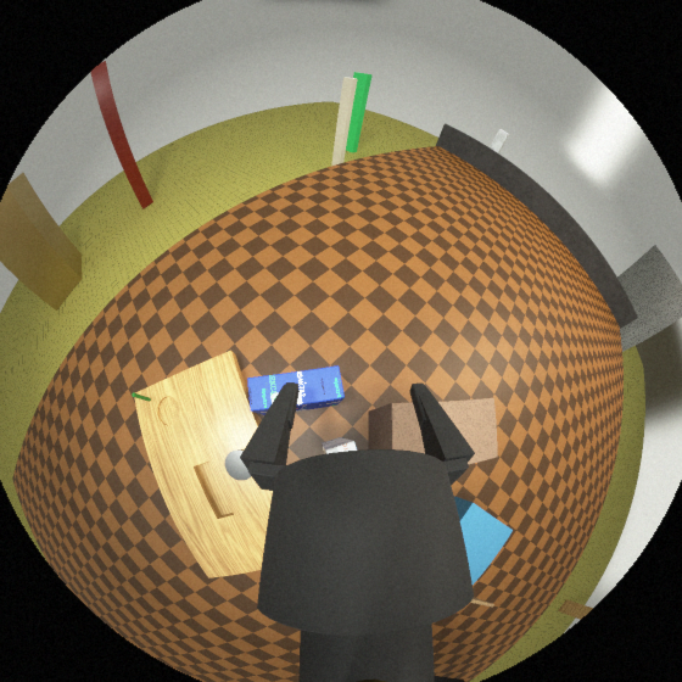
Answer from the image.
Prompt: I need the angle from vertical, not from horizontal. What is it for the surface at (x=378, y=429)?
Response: about 0 deg

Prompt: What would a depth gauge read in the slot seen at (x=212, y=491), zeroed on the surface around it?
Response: about 0.012 metres

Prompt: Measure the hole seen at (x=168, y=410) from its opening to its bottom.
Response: about 0.003 metres

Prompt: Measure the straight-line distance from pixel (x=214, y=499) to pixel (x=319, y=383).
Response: about 0.164 metres

